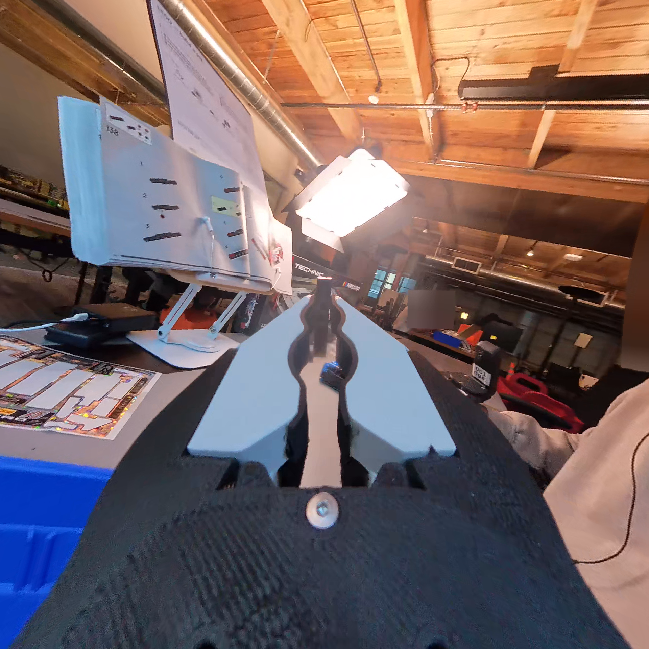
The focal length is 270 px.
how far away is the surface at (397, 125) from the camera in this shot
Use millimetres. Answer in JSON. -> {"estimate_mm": 3953}
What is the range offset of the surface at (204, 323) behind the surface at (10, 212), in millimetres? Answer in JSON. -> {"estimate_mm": 843}
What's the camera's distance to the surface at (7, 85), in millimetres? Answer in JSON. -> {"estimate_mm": 2276}
